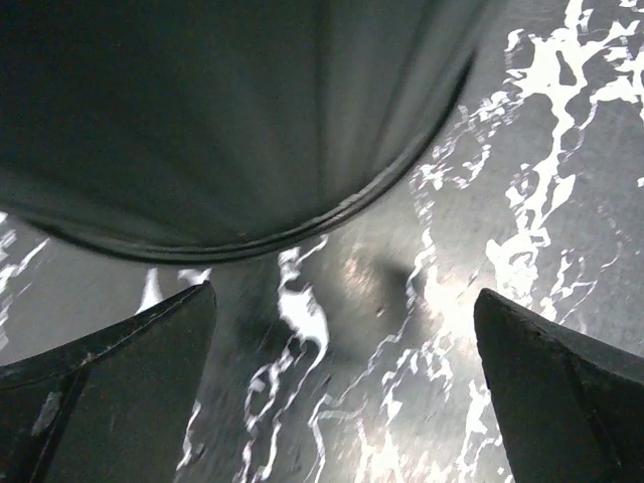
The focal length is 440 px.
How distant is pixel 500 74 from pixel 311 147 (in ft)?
0.306

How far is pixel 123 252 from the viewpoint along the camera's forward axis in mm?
181

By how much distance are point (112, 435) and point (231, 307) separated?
0.098 metres

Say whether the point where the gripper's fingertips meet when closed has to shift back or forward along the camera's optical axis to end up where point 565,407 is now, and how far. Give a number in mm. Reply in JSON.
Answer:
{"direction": "back", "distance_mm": 59}

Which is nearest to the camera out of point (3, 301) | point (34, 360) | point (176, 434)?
point (34, 360)

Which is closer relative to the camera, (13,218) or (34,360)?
(34,360)

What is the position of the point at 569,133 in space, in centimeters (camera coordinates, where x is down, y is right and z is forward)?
(-4.9, 11.1, 18.8)

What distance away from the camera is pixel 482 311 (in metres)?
0.142

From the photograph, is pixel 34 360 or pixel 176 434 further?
pixel 176 434

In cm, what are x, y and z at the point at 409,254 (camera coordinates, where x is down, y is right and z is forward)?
(0.5, 3.8, 18.5)

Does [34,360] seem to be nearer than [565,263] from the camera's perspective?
Yes

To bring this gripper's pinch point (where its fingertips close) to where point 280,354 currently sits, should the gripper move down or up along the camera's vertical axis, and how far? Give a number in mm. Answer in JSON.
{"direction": "down", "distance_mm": 27}

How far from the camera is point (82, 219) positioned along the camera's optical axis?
6.98 inches

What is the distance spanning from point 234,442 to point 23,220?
124mm

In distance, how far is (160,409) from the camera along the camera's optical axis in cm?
10.8

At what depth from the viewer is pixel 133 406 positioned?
0.093 metres

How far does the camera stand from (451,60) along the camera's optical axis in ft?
0.613

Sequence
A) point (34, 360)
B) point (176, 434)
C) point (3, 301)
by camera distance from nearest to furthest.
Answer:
point (34, 360) → point (176, 434) → point (3, 301)

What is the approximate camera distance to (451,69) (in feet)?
0.614

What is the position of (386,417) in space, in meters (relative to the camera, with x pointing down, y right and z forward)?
(0.075, 0.028, 0.183)

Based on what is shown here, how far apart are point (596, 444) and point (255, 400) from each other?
133mm

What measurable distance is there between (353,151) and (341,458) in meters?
0.129

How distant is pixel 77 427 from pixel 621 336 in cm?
20.9

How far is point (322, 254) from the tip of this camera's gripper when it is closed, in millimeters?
38

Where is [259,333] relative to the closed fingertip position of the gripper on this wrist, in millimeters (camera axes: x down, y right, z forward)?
(18, -33, 33)

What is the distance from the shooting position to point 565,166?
0.188 metres

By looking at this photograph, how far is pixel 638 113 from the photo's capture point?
189 mm
